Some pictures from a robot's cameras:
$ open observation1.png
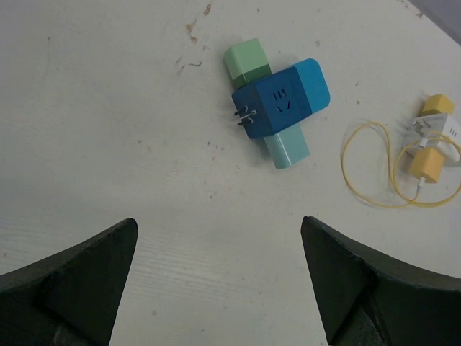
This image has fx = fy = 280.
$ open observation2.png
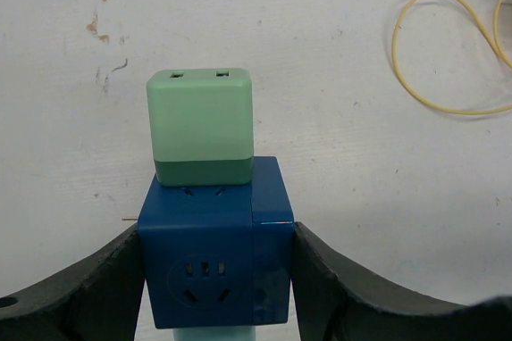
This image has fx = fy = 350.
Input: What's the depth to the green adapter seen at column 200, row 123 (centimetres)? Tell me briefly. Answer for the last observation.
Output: 13.3 centimeters.
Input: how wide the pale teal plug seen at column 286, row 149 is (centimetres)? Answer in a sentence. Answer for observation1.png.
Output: It's about 4.3 centimeters across.
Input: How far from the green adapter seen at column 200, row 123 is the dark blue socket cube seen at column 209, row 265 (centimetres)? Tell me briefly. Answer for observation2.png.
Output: roughly 5.4 centimeters
